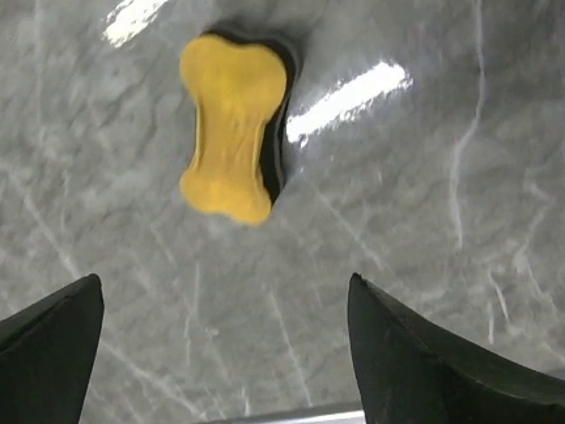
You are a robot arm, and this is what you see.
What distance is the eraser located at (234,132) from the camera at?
7.2 in.
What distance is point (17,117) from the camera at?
9.3 in.
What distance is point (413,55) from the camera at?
6.7 in.
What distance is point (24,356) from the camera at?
3.7 in.
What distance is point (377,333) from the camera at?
4.6 in.
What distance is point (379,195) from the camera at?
8.1 in.
